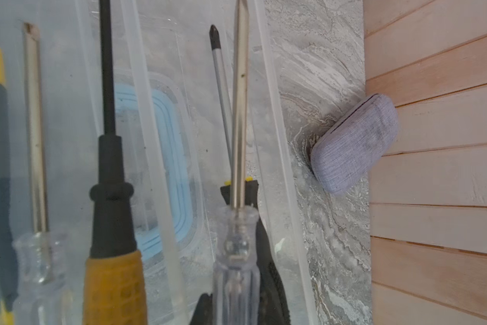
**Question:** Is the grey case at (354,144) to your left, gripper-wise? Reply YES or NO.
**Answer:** NO

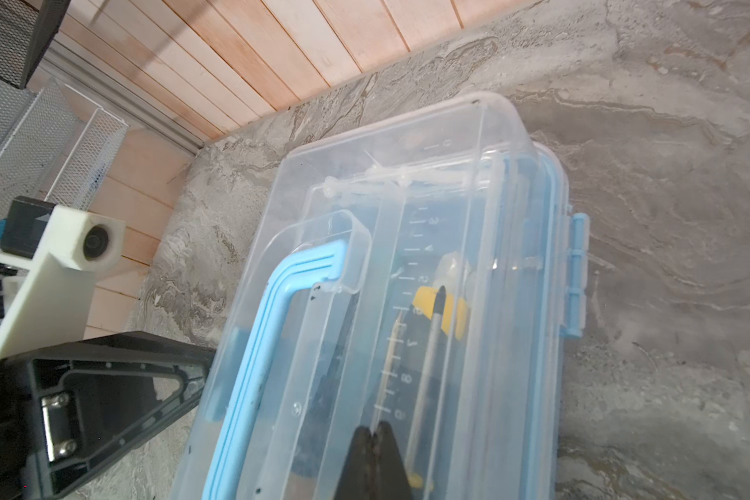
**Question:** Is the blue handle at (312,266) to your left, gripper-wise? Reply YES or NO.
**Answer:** YES

